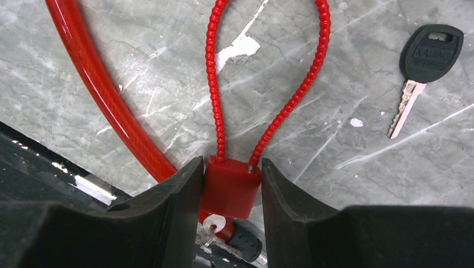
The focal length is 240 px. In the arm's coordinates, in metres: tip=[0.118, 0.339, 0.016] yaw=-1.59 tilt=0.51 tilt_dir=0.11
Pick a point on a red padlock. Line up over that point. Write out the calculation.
Red padlock: at (231, 181)
Spot straight below the gripper: (232, 163)
Gap right in the picture ≈ 0.001 m
Gap up in the picture ≈ -0.006 m
Picture right, in the arm's axes = (cos(yaw), sin(yaw)) = (cos(-1.59), sin(-1.59)) = (-0.019, -1.000)
Picture up, in the arm's axes = (-sin(yaw), cos(yaw)) = (1.000, -0.019)
Move = gap right × picture right + gap up × picture up = 0.001 × (-0.019, -1.000) + (-0.006) × (1.000, -0.019) = (-0.006, -0.001) m
New position = tip + move = (0.118, 0.339) + (-0.006, -0.001) = (0.112, 0.338) m
Distance to move = √((-0.006)² + (-0.001)²) = 0.006 m
Lined up to begin with (within 0.02 m)? 0.006 < 0.02, so yes
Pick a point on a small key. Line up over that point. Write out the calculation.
Small key: at (431, 49)
Spot straight below the gripper: (232, 163)
Gap right in the picture ≈ 0.104 m
Gap up in the picture ≈ 0.067 m
Picture right, in the arm's axes = (cos(yaw), sin(yaw)) = (cos(-1.59), sin(-1.59)) = (-0.019, -1.000)
Picture up, in the arm's axes = (-sin(yaw), cos(yaw)) = (1.000, -0.019)
Move = gap right × picture right + gap up × picture up = 0.104 × (-0.019, -1.000) + 0.067 × (1.000, -0.019) = (0.065, -0.105) m
New position = tip + move = (0.118, 0.339) + (0.065, -0.105) = (0.183, 0.234) m
Distance to move = √(0.065² + (-0.105)²) = 0.123 m
Lined up to begin with (within 0.02 m)? 0.123 ≥ 0.02, so no
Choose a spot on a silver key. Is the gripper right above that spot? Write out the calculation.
Silver key: at (413, 87)
Spot straight below the gripper: (232, 163)
Gap right in the picture ≈ 0.102 m
Gap up in the picture ≈ 0.047 m
Picture right, in the arm's axes = (cos(yaw), sin(yaw)) = (cos(-1.59), sin(-1.59)) = (-0.019, -1.000)
Picture up, in the arm's axes = (-sin(yaw), cos(yaw)) = (1.000, -0.019)
Move = gap right × picture right + gap up × picture up = 0.102 × (-0.019, -1.000) + 0.047 × (1.000, -0.019) = (0.045, -0.103) m
New position = tip + move = (0.118, 0.339) + (0.045, -0.103) = (0.163, 0.236) m
Distance to move = √(0.045² + (-0.103)²) = 0.112 m
Lined up (within 0.02 m)? 0.112 ≥ 0.02, so no
